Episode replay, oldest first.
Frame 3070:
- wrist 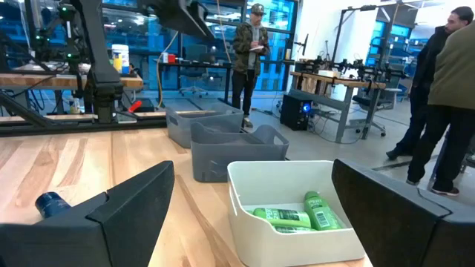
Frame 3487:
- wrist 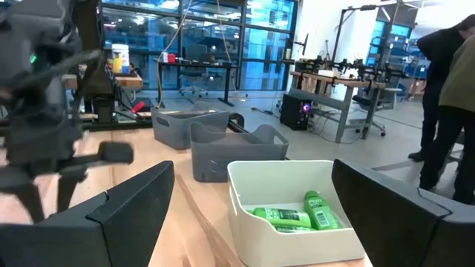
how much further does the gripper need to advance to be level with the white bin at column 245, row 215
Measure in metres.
about 0.125 m
